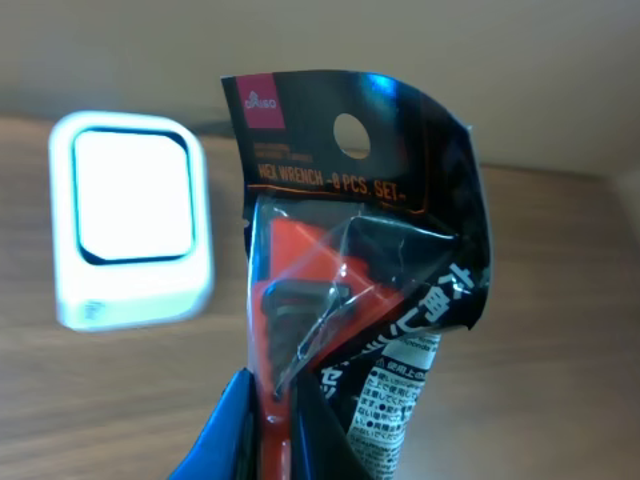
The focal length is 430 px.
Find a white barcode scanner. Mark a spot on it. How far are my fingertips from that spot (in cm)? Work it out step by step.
Where the fingertips would meet: pixel (272, 394), depth: about 9.5 cm
White barcode scanner: pixel (130, 179), depth: about 26.6 cm
Ahead = object depth - fingertip depth = 26.6 - 9.5 = 17.1 cm
Right of the fingertips: about -8.9 cm
Down from the fingertips: about -7.2 cm
Total distance = sqrt(ahead^2 + right^2 + down^2) = sqrt(17.1^2 + (-8.9)^2 + (-7.2)^2) = 20.6 cm
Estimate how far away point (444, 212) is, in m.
0.094
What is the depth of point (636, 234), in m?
0.642
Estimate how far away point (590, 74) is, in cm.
44.8
